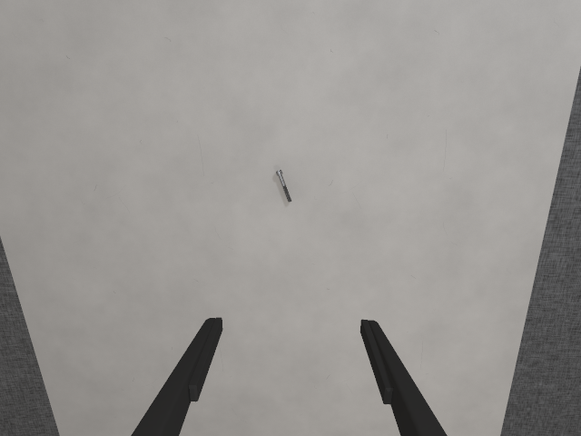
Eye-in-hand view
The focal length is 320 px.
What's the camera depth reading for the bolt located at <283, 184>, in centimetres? Around 32.0 centimeters
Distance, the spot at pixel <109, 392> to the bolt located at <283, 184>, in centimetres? Around 34.5 centimeters
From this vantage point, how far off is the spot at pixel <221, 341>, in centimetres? Around 37.9 centimeters
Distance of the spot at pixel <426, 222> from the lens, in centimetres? Around 33.5 centimeters
